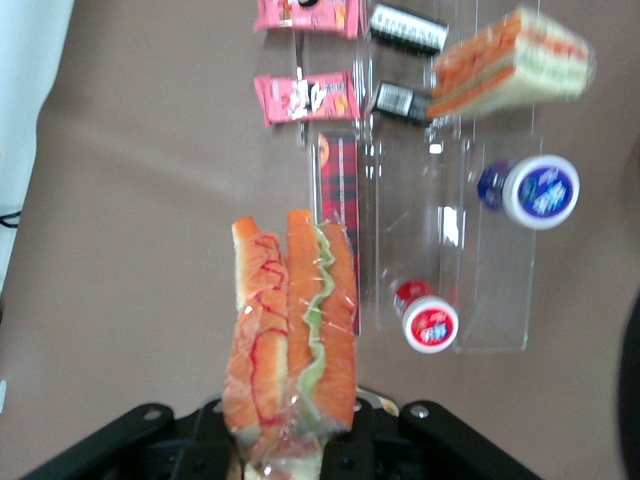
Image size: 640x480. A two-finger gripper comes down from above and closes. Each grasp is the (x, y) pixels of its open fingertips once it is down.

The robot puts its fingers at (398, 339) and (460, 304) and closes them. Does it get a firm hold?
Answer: Yes

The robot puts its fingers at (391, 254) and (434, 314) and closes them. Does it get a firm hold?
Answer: No

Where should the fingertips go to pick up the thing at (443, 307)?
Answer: [[395, 332], [457, 299]]

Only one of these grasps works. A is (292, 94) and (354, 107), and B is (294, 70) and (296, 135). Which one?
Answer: B

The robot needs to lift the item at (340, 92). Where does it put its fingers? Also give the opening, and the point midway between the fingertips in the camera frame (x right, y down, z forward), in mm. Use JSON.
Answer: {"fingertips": [[305, 73], [310, 130]], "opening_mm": 69, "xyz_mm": [-20, -173, 481]}

